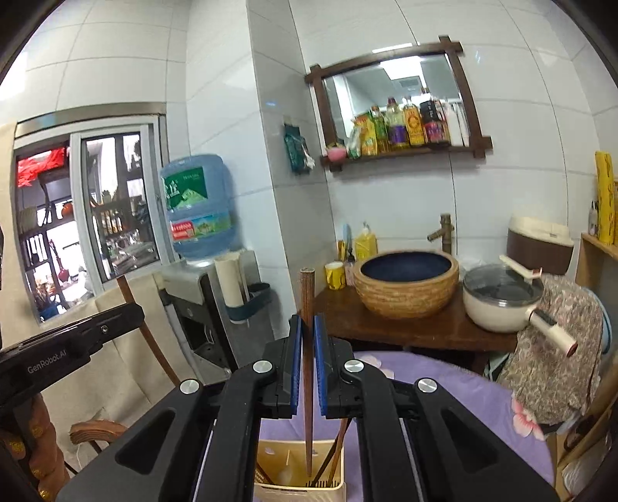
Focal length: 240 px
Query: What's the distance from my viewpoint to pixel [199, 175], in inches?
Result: Approximately 28.8 inches.
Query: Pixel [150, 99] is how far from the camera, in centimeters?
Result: Somewhere near 74.3 centimeters.
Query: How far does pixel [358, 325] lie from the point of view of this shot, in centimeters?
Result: Roughly 74.4 centimeters from the viewpoint.
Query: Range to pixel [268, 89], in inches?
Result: Roughly 29.3 inches from the viewpoint.
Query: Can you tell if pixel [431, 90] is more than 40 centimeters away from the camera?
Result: Yes.
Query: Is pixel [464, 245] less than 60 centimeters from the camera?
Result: No.
